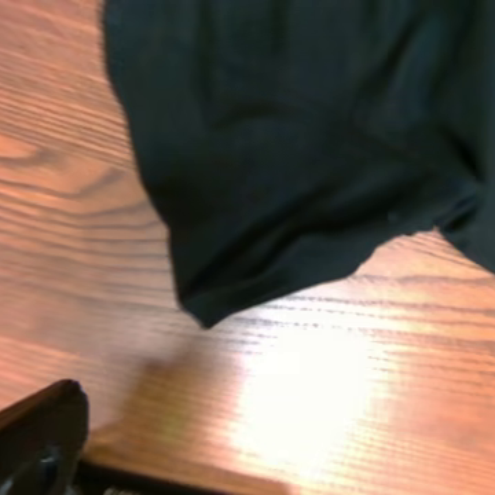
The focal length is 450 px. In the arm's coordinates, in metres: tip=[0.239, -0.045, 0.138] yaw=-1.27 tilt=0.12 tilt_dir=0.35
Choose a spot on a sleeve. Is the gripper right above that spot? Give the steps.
Sleeve: pixel (272, 180)
Going straight down, the gripper lands at: (301, 220)
Error right in the image ~ -0.016 m
Error up in the image ~ 0.021 m
Image right, in the arm's axes = (cos(yaw), sin(yaw)) = (cos(-1.27), sin(-1.27)) = (0.296, -0.955)
Image up, in the arm's axes = (-sin(yaw), cos(yaw)) = (0.955, 0.296)
Move = error right * image right + error up * image up = -0.016 * (0.296, -0.955) + 0.021 * (0.955, 0.296) = (0.015, 0.021) m
Target = tip + move = (0.239, -0.045) + (0.015, 0.021) = (0.254, -0.024) m
Distance to move = sqrt(0.015**2 + 0.021**2) = 0.026 m
Lined up (within 0.02 m)? 0.026 >= 0.02, so no
